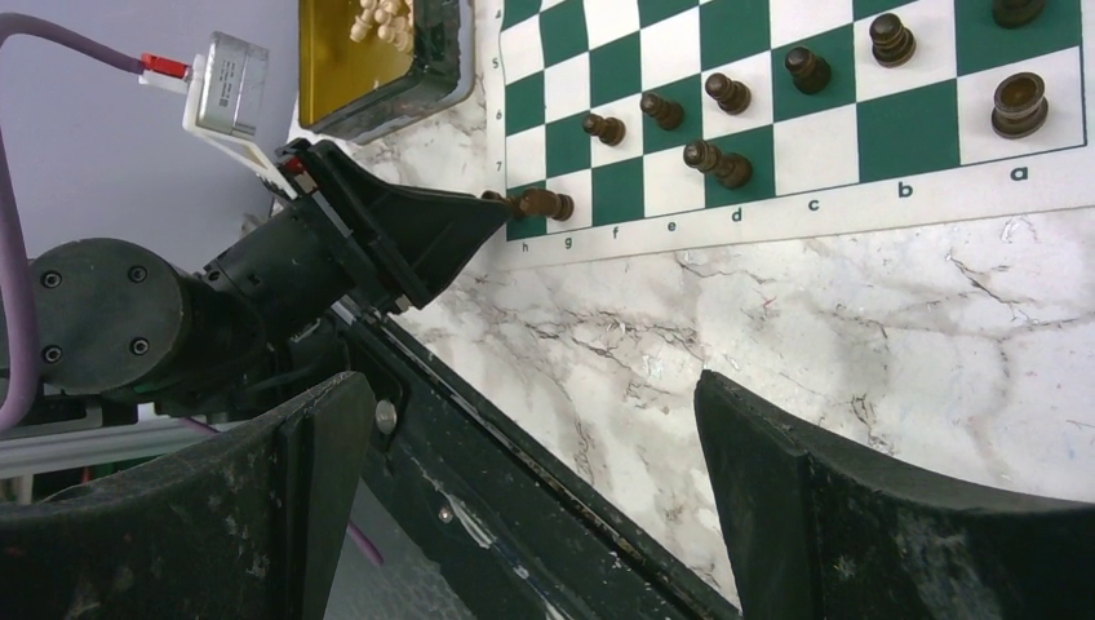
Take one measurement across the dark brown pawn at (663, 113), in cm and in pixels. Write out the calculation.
Real size ≈ 2.5 cm
Opposite edges: (641, 104), (682, 121)
Apparent size = √((682 - 641)² + (121 - 104)²) = 44 px
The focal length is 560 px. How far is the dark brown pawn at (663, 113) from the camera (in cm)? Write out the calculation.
Distance = focal length × real size / apparent size = 560 × 2.5 / 44 = 31.8 cm
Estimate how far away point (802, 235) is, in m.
0.265
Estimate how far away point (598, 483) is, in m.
0.343
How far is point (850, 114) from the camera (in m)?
0.252
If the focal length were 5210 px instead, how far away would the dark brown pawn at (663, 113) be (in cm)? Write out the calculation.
Distance = focal length × real size / apparent size = 5210 × 2.5 / 44 = 296.0 cm
